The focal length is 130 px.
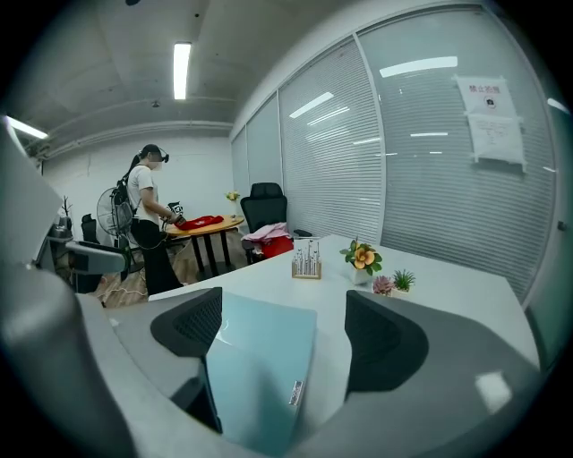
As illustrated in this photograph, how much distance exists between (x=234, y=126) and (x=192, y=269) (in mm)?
3031

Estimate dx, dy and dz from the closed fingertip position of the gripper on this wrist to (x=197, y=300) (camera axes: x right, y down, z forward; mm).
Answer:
(-40, -13, -47)

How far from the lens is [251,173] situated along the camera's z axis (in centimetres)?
223.9

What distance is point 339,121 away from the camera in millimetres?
828

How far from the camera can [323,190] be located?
3.640 feet

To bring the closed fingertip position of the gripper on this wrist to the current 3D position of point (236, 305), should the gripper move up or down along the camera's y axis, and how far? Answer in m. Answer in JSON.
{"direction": "down", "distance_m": 0.125}

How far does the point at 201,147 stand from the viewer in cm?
269.9

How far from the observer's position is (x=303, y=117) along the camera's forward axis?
3.559 ft

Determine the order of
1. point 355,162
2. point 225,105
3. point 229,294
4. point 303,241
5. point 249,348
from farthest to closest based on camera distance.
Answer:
point 225,105 > point 355,162 > point 303,241 > point 229,294 > point 249,348

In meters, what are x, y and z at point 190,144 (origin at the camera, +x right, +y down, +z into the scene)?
(-2.249, -1.932, 2.546)

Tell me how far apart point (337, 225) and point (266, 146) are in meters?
1.436

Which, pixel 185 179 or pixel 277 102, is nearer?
pixel 277 102

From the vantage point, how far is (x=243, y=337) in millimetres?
191

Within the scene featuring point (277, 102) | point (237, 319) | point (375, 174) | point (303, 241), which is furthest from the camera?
point (277, 102)

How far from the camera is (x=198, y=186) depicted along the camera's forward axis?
110.50 inches

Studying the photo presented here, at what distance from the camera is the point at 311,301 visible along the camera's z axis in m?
0.344

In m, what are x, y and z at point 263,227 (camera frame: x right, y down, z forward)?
(-0.210, 0.018, 1.316)

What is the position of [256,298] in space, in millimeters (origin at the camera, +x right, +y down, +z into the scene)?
(-84, 213, 365)

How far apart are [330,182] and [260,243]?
815 millimetres

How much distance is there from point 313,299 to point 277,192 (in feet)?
3.951

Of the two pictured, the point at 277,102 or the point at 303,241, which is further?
the point at 277,102

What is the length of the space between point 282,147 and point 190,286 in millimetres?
1553

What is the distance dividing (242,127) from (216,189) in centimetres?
154.4

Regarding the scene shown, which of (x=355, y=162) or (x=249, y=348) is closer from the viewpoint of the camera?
(x=249, y=348)

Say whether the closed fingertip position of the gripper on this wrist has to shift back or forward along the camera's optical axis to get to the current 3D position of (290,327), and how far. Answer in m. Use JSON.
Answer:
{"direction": "forward", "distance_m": 0.105}

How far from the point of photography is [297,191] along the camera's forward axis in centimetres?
137.5

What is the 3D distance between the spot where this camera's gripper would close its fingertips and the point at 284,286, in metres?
0.338
